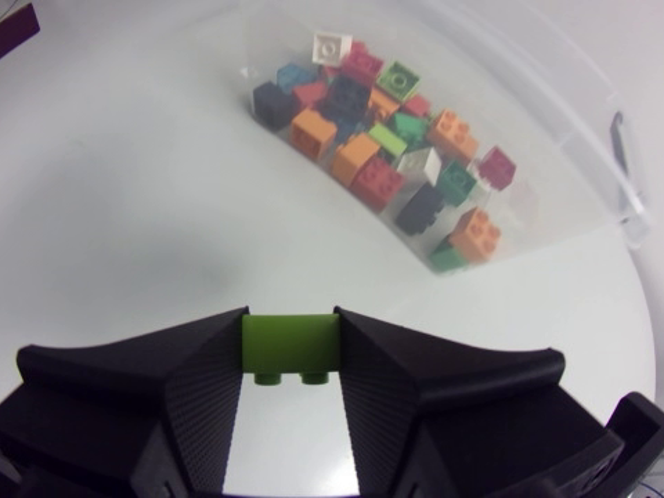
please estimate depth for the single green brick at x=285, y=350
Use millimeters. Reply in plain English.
The single green brick at x=285, y=350 appears at a camera distance of 94 millimeters.
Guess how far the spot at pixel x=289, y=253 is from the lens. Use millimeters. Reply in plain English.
Along the camera's viewing axis, the spot at pixel x=289, y=253 is 226 millimeters out.
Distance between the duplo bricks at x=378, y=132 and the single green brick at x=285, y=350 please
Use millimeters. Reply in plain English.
distance from the duplo bricks at x=378, y=132 to the single green brick at x=285, y=350 is roughly 139 millimeters
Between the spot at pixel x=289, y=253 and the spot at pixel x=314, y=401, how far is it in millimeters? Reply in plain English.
The distance separating the spot at pixel x=314, y=401 and the spot at pixel x=289, y=253 is roughly 106 millimeters.
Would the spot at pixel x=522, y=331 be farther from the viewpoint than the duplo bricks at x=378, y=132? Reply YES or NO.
YES
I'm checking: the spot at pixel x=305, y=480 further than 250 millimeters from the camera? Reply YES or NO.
NO
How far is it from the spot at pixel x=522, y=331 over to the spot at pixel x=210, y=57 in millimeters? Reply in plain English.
Going straight from the spot at pixel x=522, y=331 to the spot at pixel x=210, y=57 covers 428 millimeters.
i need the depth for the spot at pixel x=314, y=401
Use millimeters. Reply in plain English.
The z-distance from the camera to the spot at pixel x=314, y=401 is 194 millimeters.
